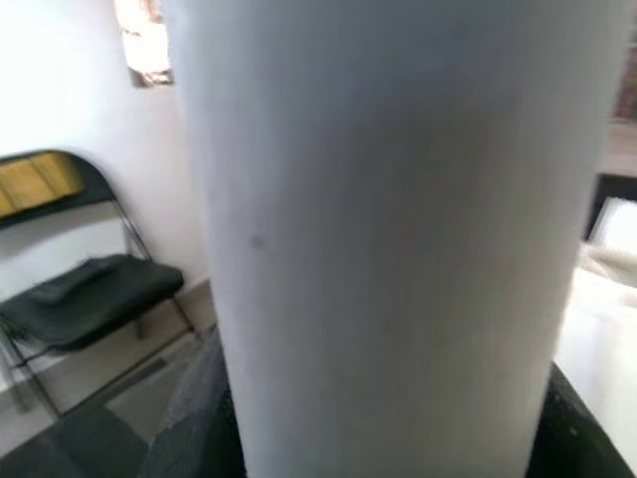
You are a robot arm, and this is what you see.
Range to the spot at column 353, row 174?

around 0.045 m

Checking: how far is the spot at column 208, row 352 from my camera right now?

around 0.072 m

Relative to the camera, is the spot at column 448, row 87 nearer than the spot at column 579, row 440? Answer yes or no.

yes

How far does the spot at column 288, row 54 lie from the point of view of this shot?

around 0.042 m

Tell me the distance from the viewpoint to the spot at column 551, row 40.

around 0.041 m

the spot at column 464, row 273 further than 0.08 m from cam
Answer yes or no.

no

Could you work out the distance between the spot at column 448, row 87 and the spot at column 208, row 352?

around 0.057 m

